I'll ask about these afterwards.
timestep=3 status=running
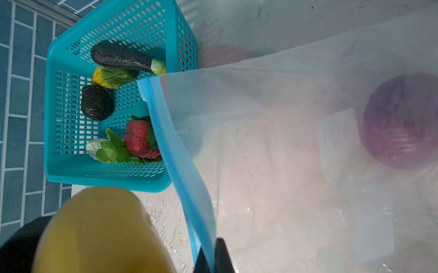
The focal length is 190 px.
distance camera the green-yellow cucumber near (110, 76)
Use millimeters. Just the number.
382
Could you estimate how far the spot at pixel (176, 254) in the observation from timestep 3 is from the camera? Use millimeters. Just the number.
330
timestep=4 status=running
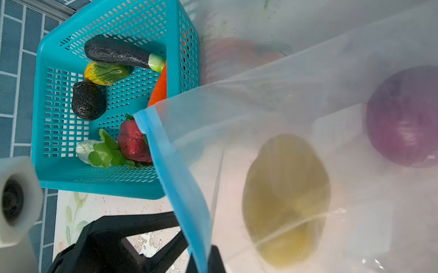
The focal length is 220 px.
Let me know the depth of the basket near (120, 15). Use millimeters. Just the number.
334
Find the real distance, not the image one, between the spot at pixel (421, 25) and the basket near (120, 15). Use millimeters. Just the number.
370
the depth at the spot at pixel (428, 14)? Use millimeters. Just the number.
223
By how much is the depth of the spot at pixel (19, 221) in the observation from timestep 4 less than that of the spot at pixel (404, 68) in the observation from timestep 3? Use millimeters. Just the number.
125
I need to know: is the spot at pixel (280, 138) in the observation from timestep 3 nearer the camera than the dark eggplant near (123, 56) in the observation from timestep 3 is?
Yes
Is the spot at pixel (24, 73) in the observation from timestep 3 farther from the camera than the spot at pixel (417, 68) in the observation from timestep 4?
Yes
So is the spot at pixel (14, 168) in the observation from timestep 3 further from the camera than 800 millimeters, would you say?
No
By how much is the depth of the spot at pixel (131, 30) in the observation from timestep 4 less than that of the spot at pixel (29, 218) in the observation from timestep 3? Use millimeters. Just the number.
122
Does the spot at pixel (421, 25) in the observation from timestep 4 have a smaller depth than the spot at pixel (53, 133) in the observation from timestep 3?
Yes
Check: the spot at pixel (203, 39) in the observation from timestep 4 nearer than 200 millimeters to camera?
No
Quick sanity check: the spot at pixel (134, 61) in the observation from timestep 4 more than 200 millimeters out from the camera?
Yes
